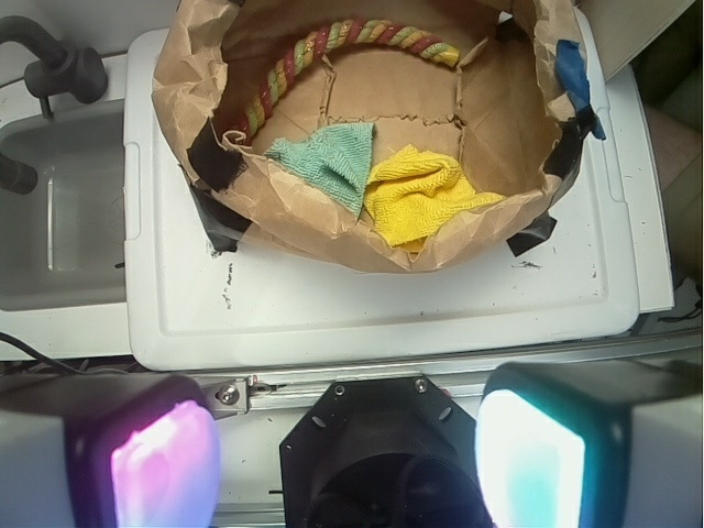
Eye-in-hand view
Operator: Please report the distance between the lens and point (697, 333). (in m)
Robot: 0.274m from the camera.
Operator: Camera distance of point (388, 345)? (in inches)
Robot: About 11.0in from the camera.
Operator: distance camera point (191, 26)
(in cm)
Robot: Roughly 18.8cm.
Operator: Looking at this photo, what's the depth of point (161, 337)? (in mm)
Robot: Its depth is about 284mm.
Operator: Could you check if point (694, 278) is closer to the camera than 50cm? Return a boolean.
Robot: True
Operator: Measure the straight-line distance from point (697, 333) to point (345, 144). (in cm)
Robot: Straight line: 33.4cm.
